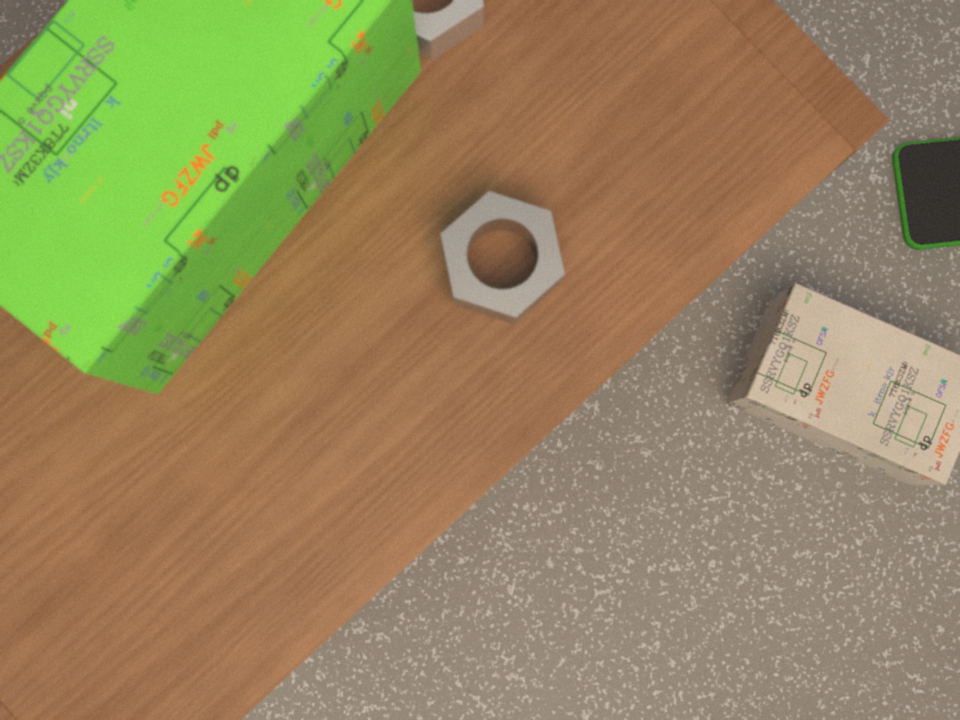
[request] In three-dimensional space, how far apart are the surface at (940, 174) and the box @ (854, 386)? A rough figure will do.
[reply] 17cm
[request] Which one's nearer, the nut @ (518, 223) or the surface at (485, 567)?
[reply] The nut @ (518, 223)
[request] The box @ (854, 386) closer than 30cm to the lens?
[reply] No
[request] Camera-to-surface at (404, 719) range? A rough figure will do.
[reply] 79cm
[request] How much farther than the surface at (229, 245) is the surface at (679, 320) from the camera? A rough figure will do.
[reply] 48cm
